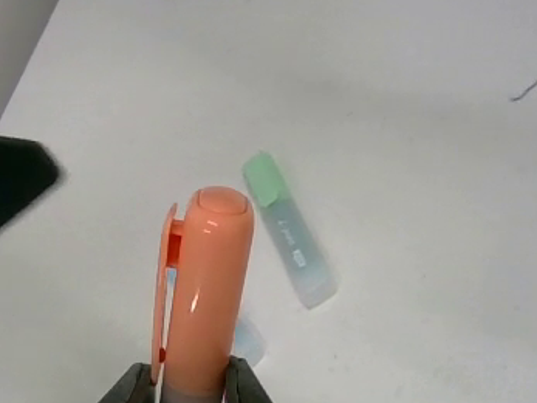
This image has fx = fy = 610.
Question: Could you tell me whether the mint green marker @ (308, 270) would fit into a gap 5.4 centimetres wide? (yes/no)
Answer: Yes

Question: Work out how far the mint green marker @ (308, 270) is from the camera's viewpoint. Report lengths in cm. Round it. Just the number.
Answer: 38

